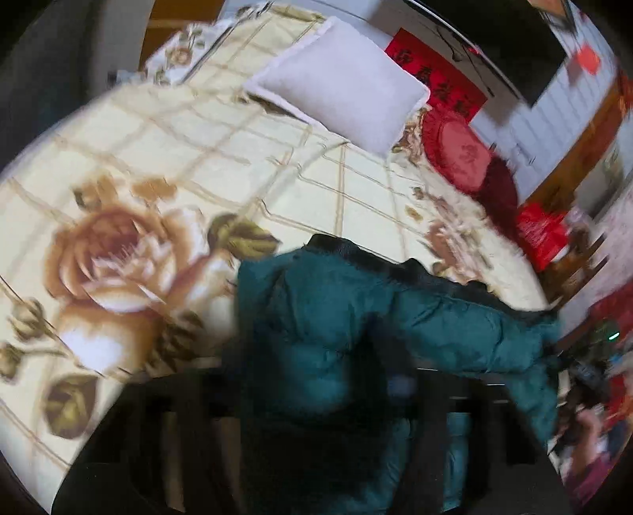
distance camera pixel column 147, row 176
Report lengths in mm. About 215 mm from the camera.
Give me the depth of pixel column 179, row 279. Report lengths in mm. 176 mm, roughly.
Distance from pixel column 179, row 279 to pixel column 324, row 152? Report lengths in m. About 0.330 m.
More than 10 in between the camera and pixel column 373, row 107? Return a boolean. true
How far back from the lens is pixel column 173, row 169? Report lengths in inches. Estimated at 9.3 in.
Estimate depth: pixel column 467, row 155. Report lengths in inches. The camera is 31.5 in from pixel column 467, row 155.
